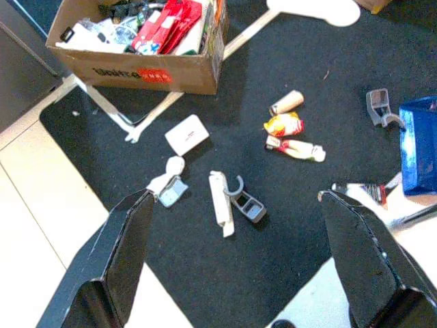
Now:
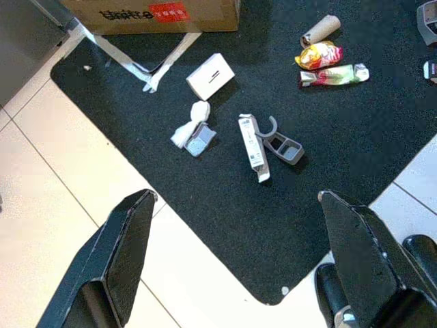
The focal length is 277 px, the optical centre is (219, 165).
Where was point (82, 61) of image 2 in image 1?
[71, 107]
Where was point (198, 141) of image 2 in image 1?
[171, 192]
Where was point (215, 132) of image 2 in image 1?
[187, 186]
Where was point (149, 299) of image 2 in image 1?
out of view
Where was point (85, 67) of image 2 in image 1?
[73, 112]
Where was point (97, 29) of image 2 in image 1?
[89, 80]
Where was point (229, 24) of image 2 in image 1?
[207, 89]
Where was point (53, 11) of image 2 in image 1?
[50, 62]
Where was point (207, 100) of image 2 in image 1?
[183, 156]
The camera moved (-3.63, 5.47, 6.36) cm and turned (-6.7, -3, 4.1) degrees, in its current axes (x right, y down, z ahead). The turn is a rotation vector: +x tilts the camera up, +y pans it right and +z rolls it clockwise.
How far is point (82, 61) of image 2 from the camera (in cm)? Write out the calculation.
Same point in image 1: (71, 107)
Lens distortion: small
Corrected for the turn = (71, 107) rotated by (6.7, 3, -4.1) degrees = (80, 85)
Parallax in y = 85 - 61 = 24 px
Pixels from centre = 85 - 165 = -80 px
Depth = (focal length × move down - pixels from centre × move ahead) / parallax = (277 × 5.47 - (-80) × 6.36) / 24 = (1515.19 - (-508.8)) / 24 = 2023.99 / 24 = 84.3 cm
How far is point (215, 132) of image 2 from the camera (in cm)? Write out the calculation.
Same point in image 1: (187, 186)
Lens distortion: small
Corrected for the turn = (187, 186) rotated by (6.7, 3, -4.1) degrees = (202, 155)
Parallax in y = 155 - 132 = 23 px
Pixels from centre = 155 - 165 = -10 px
Depth = (focal length × move down - pixels from centre × move ahead) / parallax = (277 × 5.47 - (-10) × 6.36) / 23 = (1515.19 - (-63.6)) / 23 = 1578.79 / 23 = 68.6 cm
